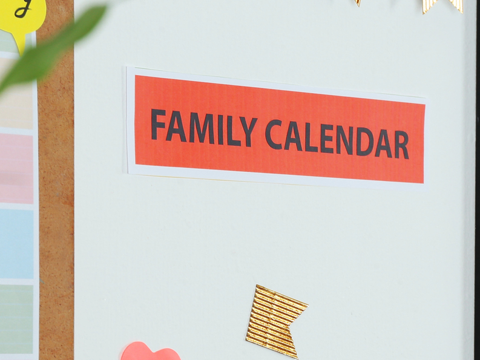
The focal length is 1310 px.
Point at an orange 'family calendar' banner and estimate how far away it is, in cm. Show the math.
Pixel: (273, 134)
Edge pixels: (125, 124), (425, 148)
Size in the image = √((425 − 125)² + (148 − 124)²) = 301 px
True size ≈ 21.3 cm
Depth = focal length × true size / size in the image = 1310 × 21.3 / 301 = 92.7 cm
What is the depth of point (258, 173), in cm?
92.2
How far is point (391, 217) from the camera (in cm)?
95.9
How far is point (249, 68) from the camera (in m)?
0.922
